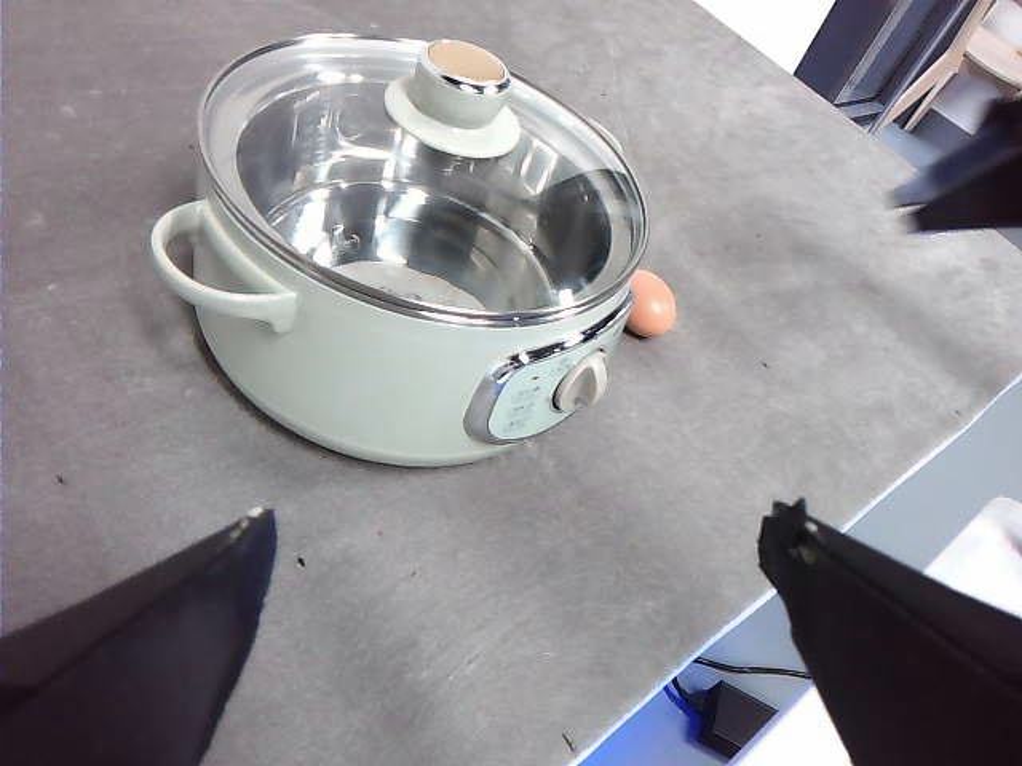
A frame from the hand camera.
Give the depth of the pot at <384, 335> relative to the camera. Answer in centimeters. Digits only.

32.5

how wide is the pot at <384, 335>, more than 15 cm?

yep

